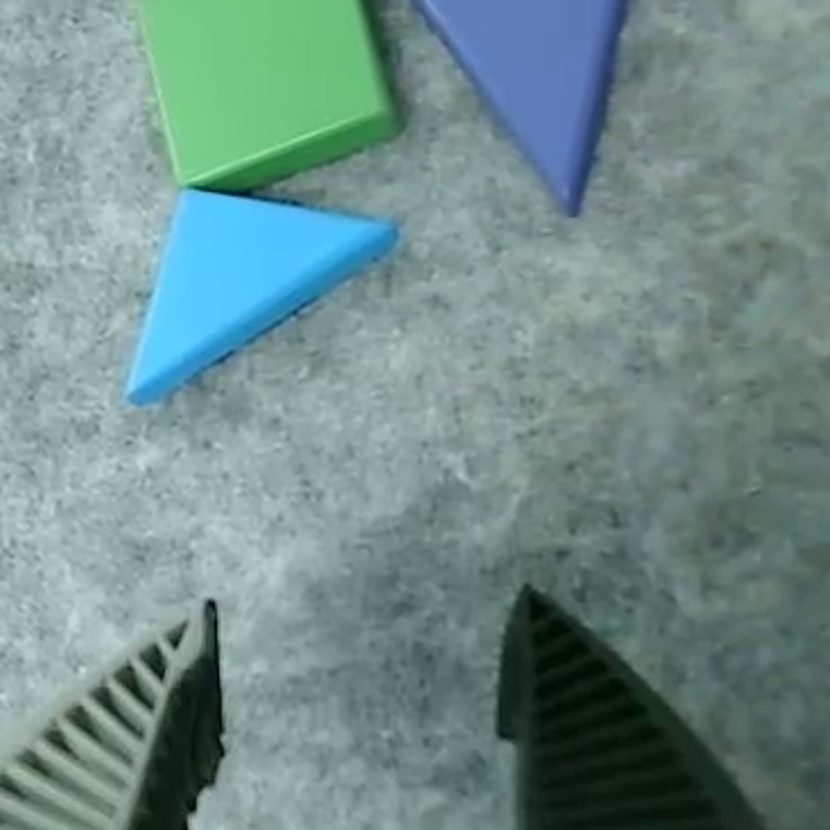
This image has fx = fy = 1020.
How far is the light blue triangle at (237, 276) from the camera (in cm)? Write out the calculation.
True size ≈ 2.5 cm
Endpoints: (184, 191), (270, 329)
Size in the image = √((270 - 184)² + (329 - 191)²) = 163 px
Depth = focal length · true size / size in the image = 1020 · 2.5 / 163 = 15.6 cm
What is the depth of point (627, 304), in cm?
14.2
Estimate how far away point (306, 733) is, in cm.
14.3
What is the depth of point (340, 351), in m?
0.151
